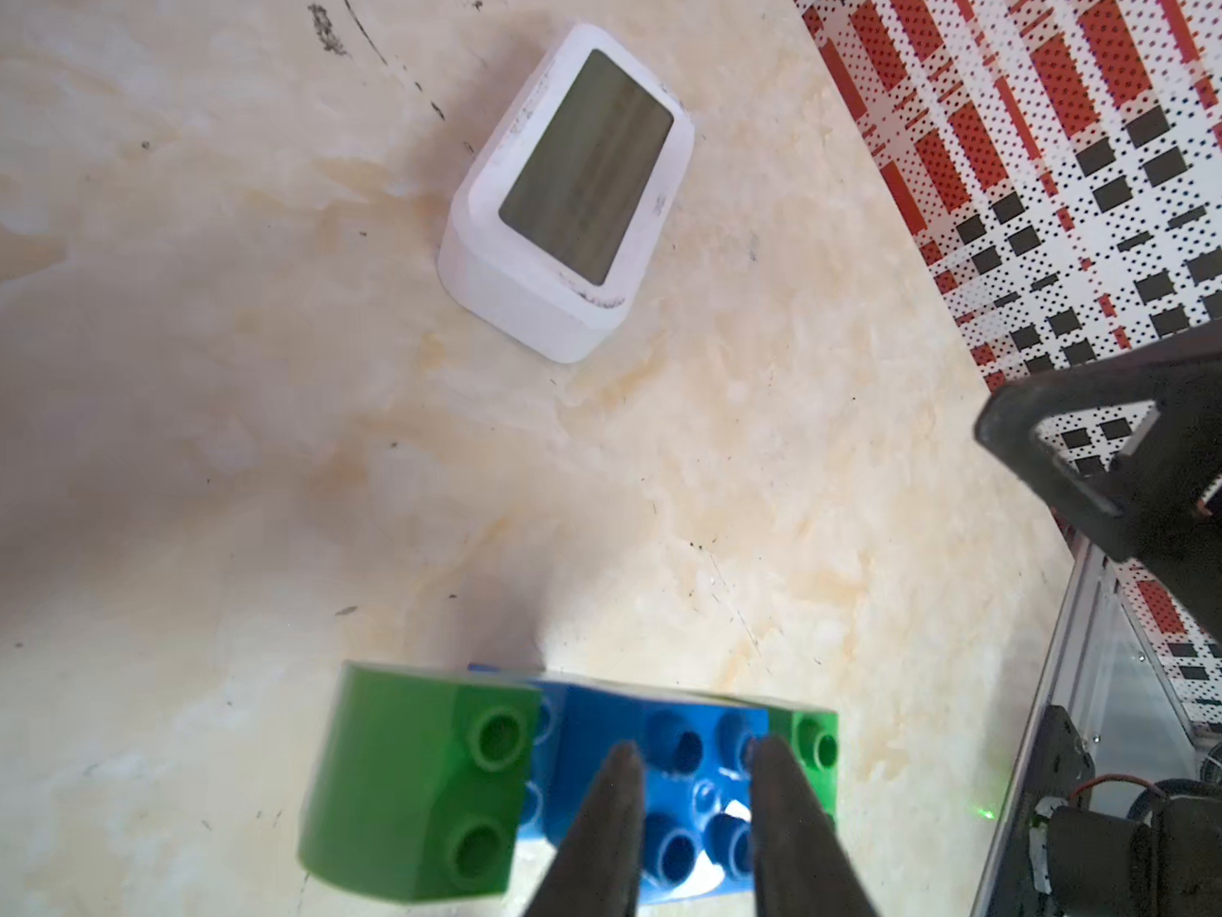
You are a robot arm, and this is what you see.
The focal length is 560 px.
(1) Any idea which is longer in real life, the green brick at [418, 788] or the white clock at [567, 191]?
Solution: The white clock.
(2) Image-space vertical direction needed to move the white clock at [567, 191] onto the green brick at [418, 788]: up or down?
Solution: Down.
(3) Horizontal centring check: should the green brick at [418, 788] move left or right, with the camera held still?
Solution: Right.
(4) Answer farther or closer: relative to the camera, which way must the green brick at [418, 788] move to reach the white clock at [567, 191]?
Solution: Farther.
